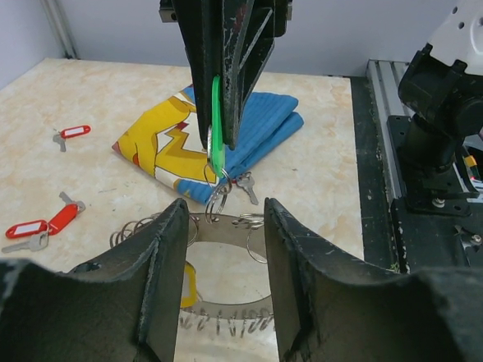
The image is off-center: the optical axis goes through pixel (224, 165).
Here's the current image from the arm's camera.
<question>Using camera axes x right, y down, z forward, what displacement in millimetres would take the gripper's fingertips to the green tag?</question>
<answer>(-4, -31, -1)</answer>
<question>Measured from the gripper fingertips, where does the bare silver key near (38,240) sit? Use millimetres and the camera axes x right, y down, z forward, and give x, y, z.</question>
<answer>(-223, 71, 230)</answer>
